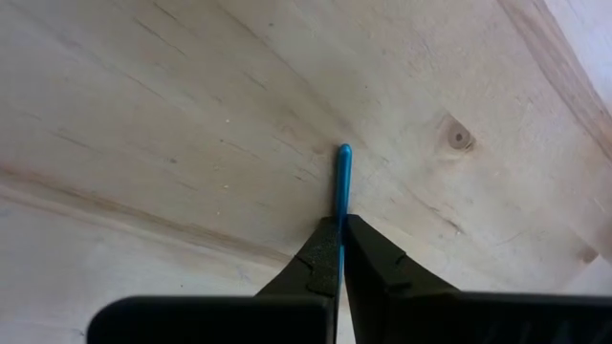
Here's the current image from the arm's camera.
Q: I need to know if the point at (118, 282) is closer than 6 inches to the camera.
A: Yes.
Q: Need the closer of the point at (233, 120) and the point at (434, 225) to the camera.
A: The point at (233, 120).
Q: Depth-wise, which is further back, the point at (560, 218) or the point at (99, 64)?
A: The point at (560, 218).
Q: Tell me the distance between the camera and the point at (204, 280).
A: Approx. 4.1 inches.
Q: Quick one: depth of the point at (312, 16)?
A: Approx. 3.1 inches.
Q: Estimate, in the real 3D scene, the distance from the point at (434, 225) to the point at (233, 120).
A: Approx. 3.6 inches.
